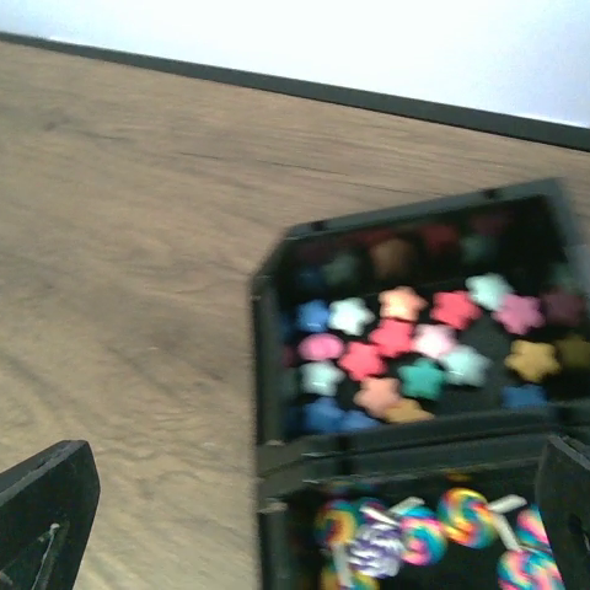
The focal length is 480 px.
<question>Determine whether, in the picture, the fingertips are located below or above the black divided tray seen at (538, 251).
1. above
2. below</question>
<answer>2</answer>
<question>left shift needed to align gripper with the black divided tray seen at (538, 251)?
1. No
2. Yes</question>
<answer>1</answer>
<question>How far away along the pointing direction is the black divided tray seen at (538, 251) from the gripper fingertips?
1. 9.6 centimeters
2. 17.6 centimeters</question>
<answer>2</answer>
